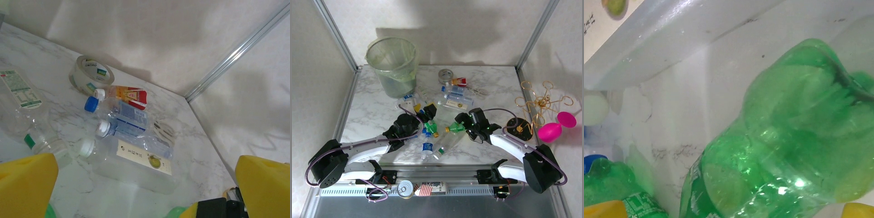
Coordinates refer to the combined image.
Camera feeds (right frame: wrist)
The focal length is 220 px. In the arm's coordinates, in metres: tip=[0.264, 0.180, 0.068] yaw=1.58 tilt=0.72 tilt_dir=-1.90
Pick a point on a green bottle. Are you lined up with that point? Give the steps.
Green bottle: at (794, 154)
Where the gripper would land if it went straight down: (734, 213)
Gap right in the image ≈ 0.023 m
Gap up in the image ≈ 0.029 m
Image right, in the arm's axes = (cos(yaw), sin(yaw)) = (cos(1.58), sin(1.58)) = (-0.009, 1.000)
Image up, in the arm's axes = (-sin(yaw), cos(yaw)) = (-1.000, -0.009)
Move = gap right × image right + gap up × image up = 0.023 × (-0.009, 1.000) + 0.029 × (-1.000, -0.009) = (-0.029, 0.023) m
New position = tip + move = (0.264, 0.180) + (-0.029, 0.023) = (0.235, 0.203) m
Length of the move = √((-0.029)² + 0.023²) = 0.037 m
Lined up (within 0.02 m)? 0.037 ≥ 0.02, so no
